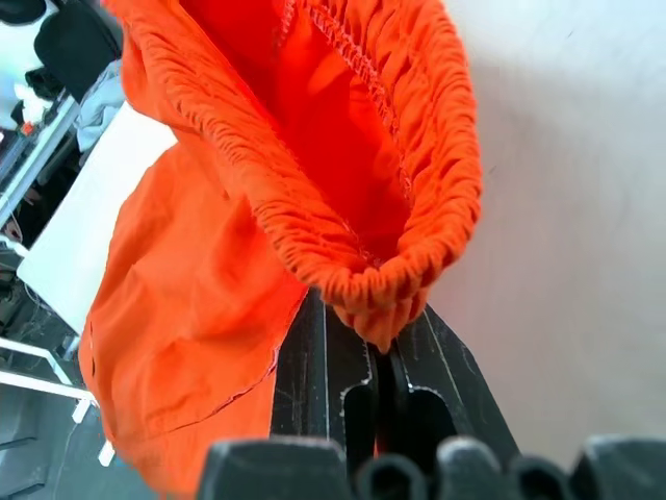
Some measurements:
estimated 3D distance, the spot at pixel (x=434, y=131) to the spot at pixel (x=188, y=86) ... 5.4 centimeters
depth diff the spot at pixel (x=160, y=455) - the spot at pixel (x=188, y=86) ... 9.3 centimeters
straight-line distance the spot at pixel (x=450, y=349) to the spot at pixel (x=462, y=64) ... 4.8 centimeters
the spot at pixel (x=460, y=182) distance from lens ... 6.2 centimeters
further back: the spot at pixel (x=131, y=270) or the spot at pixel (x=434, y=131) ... The spot at pixel (x=131, y=270)
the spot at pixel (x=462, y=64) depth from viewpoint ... 6.9 centimeters
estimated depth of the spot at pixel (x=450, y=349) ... 6.5 centimeters
